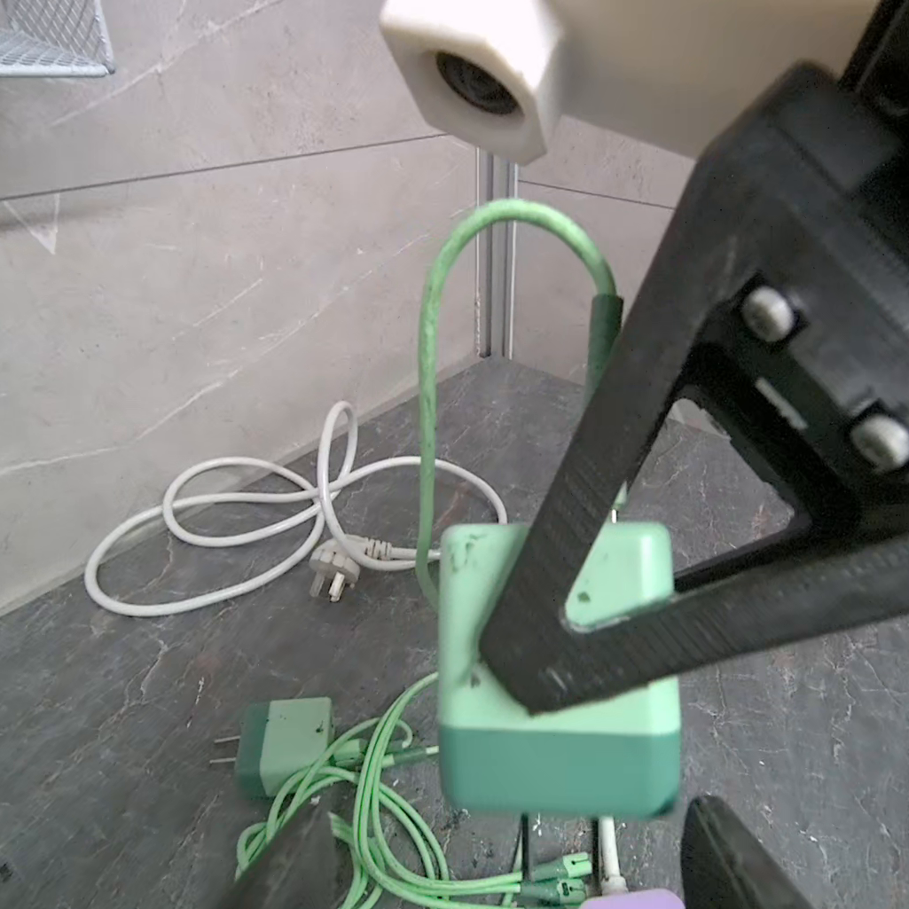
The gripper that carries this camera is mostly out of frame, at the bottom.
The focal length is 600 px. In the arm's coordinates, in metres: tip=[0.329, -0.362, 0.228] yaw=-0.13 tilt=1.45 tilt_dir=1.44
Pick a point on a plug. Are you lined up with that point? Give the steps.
Plug: at (557, 746)
Spot straight below the gripper: below the picture
Offset right in the picture ≈ 0.009 m
Offset up in the picture ≈ 0.010 m
Picture right, in the arm's axes = (cos(yaw), sin(yaw)) = (cos(-0.13), sin(-0.13)) = (0.992, -0.130)
Picture up, in the arm's axes = (-sin(yaw), cos(yaw)) = (0.130, 0.992)
Move = offset right × picture right + offset up × picture up = 0.009 × (0.992, -0.130) + 0.010 × (0.130, 0.992) = (0.010, 0.009) m
Target = tip + move = (0.329, -0.362) + (0.010, 0.009) = (0.339, -0.353) m
Length of the move = √(0.010² + 0.009²) = 0.013 m
Lined up (within 0.02 m)? 0.013 < 0.02, so yes
